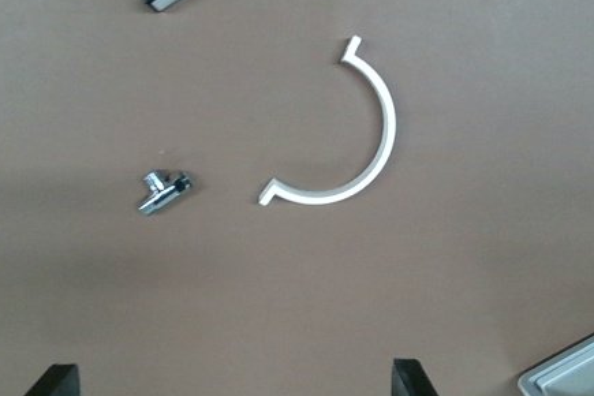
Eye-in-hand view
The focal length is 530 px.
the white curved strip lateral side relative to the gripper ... right
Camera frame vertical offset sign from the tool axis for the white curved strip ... up
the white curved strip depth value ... 55 cm
